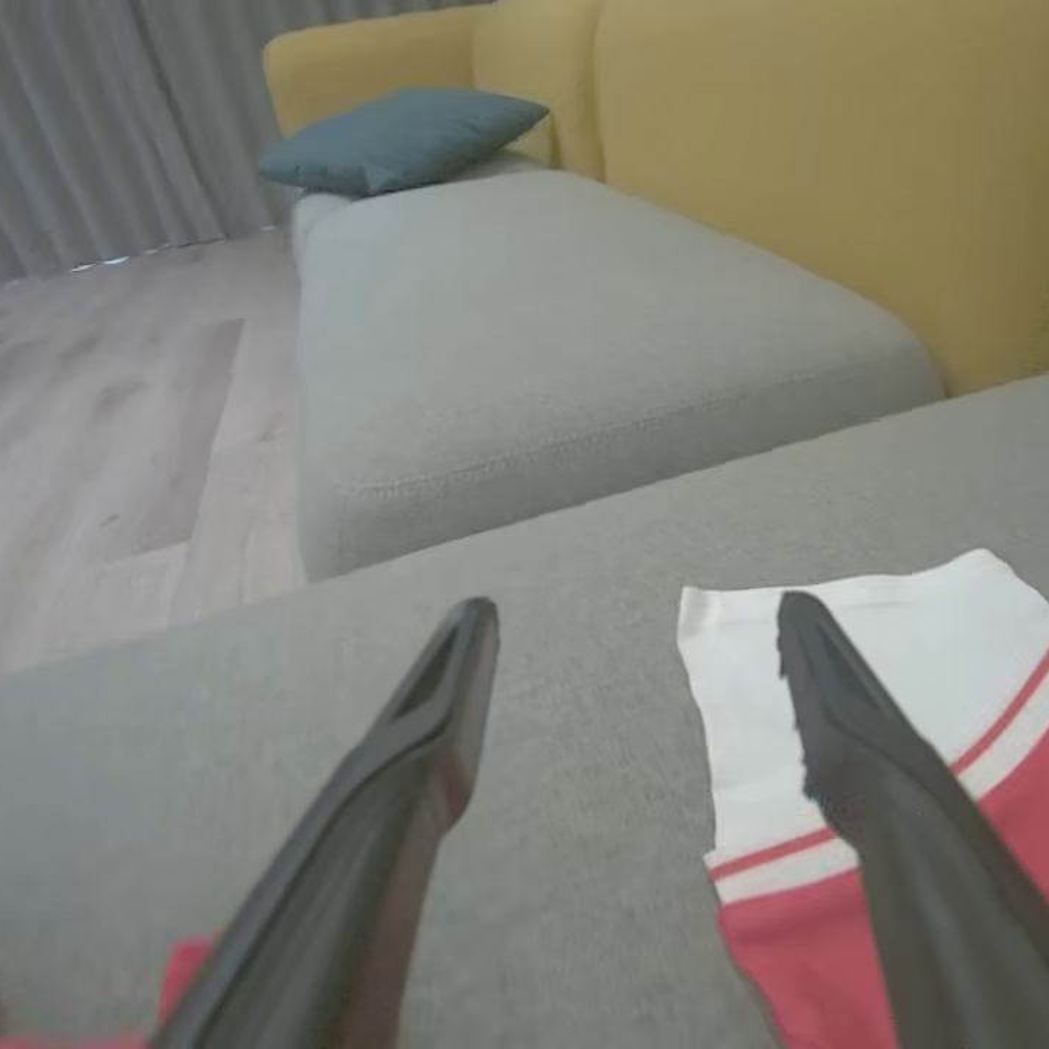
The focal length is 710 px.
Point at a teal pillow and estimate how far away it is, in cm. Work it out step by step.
Pixel: (421, 133)
Edges: (262, 175), (541, 105)
Size in the image = sqrt((541 - 262)^2 + (175 - 105)^2) = 288 px
Real size ≈ 61.2 cm
Depth = focal length * real size / size in the image = 710 * 61.2 / 288 = 150.9 cm
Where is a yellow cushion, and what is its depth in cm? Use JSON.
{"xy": [1023, 162], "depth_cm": 53.9}
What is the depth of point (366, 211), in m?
1.210
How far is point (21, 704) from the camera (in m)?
0.317
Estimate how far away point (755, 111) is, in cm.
85.4
